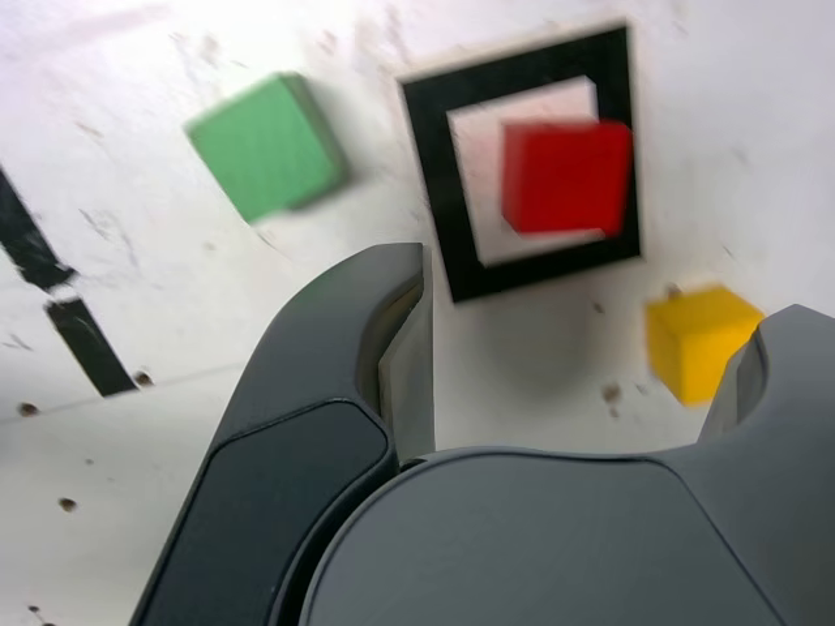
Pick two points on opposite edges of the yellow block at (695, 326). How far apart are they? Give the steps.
Actual size: about 5.5 cm
Edges: (661, 380), (721, 286)
Size in pixels = sqrt((721 - 661)^2 + (380 - 286)^2) = 112 px
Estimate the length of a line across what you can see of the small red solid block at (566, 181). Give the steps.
Actual size: about 3.8 cm
Edges: (566, 230), (568, 124)
Size in pixels = sqrt((568 - 566)^2 + (230 - 124)^2) = 106 px
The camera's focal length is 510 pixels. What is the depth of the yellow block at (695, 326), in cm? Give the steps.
Distance = focal length * actual size / size in pixels = 510 * 5.5 / 112 = 25.0 cm
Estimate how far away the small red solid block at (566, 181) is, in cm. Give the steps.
Distance = focal length * actual size / size in pixels = 510 * 3.8 / 106 = 18.3 cm
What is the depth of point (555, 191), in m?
0.189
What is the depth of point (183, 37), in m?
0.195
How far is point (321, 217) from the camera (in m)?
0.229
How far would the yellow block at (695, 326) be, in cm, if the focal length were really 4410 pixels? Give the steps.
Distance = focal length * actual size / size in pixels = 4410 * 5.5 / 112 = 216.6 cm
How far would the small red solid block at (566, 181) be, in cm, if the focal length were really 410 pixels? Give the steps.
Distance = focal length * actual size / size in pixels = 410 * 3.8 / 106 = 14.7 cm
